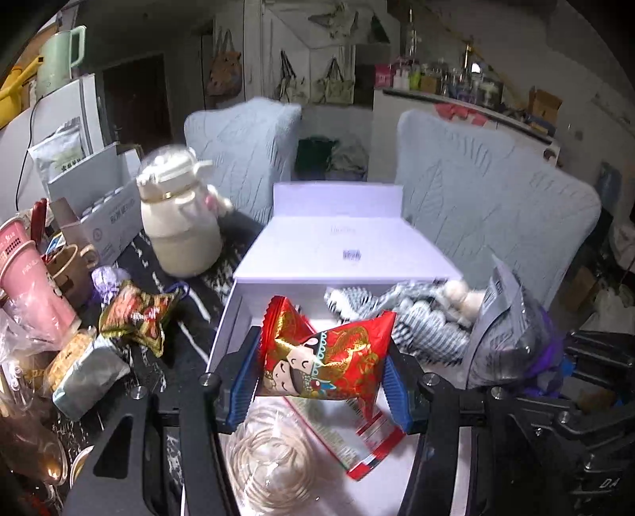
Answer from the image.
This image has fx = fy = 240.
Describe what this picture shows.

A wrist or gripper camera looks over a cluttered dark-patterned table with snack packets, pink paper cups, a white jug and an open pale box, with two covered chairs and a counter behind.

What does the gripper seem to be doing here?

It seems to be packing a shiny snack packet into an open box, or taking it out.

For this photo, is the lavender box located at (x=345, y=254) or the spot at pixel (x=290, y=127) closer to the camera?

lavender box located at (x=345, y=254)

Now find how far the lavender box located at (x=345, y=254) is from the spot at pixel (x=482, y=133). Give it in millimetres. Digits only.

408

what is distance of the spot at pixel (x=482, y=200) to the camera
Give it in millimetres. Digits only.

359

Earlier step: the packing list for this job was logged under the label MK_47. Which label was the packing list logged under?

MK_47

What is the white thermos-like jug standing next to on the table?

The jug is standing next to an open white carton.

